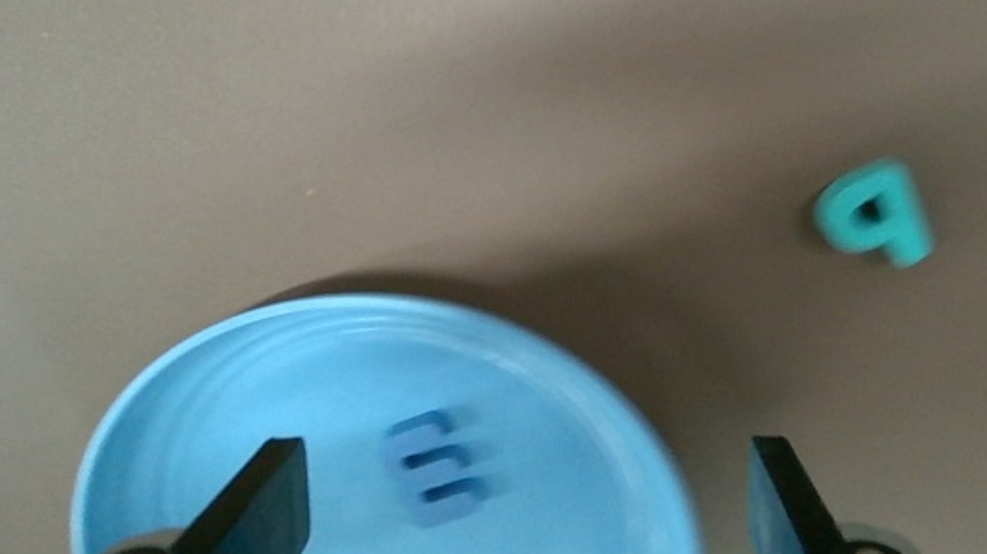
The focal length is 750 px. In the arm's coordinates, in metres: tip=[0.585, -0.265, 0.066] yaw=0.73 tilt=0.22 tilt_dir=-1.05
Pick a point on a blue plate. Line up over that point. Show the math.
Blue plate: pixel (592, 415)
Going straight down, the gripper lands at: (548, 341)
Offset right in the picture ≈ 0.011 m
Offset up in the picture ≈ -0.030 m
Picture right, in the arm's axes = (cos(yaw), sin(yaw)) = (cos(0.73), sin(0.73)) = (0.745, 0.667)
Picture up, in the arm's axes = (-sin(yaw), cos(yaw)) = (-0.667, 0.745)
Move = offset right × picture right + offset up × picture up = 0.011 × (0.745, 0.667) + (-0.030) × (-0.667, 0.745) = (0.028, -0.015) m
Target = tip + move = (0.585, -0.265) + (0.028, -0.015) = (0.613, -0.280) m
Length of the move = √(0.028² + (-0.015)²) = 0.032 m
Lined up to begin with (within 0.02 m)? 0.032 ≥ 0.02, so no
